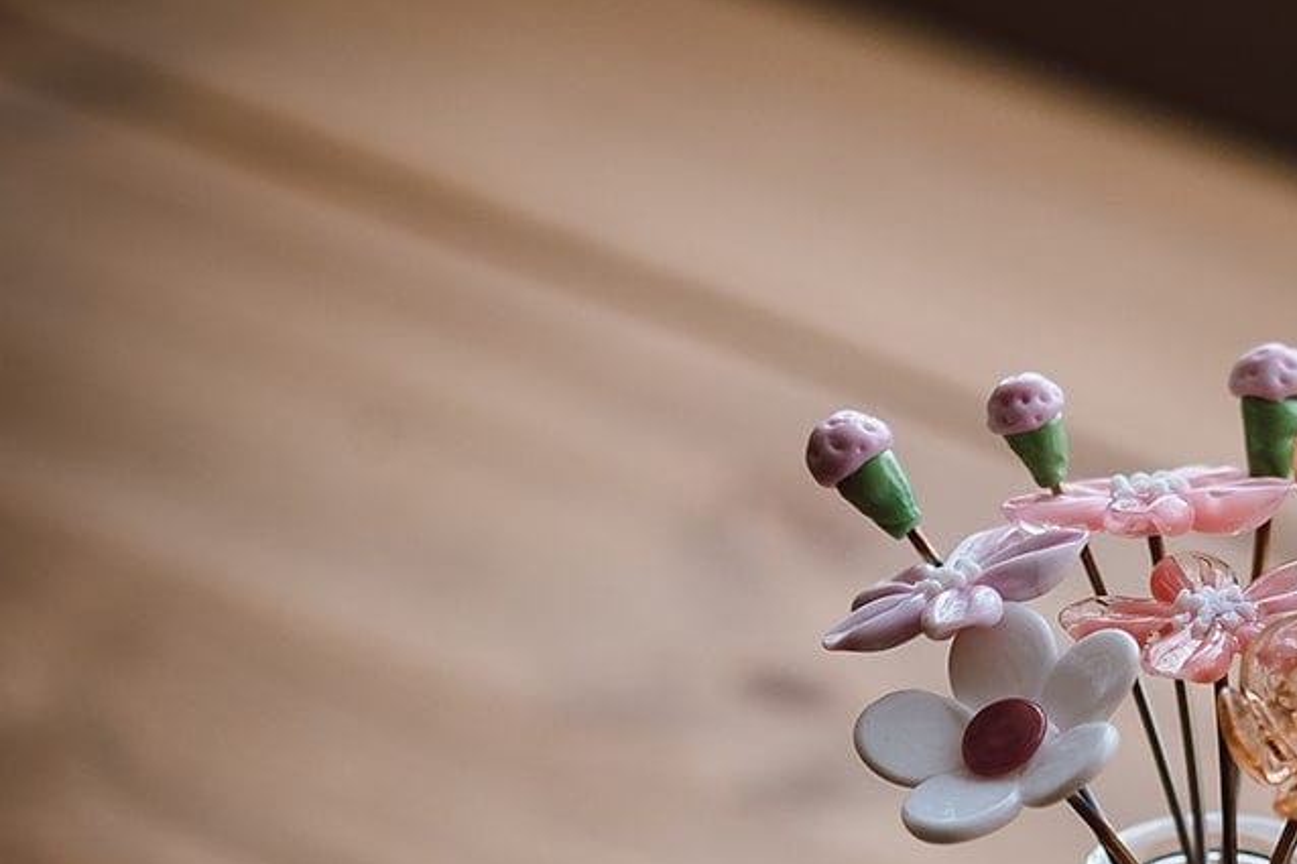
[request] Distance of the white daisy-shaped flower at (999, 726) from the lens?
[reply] 52.3 centimeters
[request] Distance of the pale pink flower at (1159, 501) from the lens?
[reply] 52.3 centimeters
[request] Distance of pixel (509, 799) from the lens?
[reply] 76.7 centimeters
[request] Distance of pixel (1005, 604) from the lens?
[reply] 52.5 centimeters
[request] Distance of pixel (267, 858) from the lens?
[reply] 74.8 centimeters
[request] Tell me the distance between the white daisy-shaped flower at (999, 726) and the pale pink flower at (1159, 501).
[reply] 3.1 centimeters
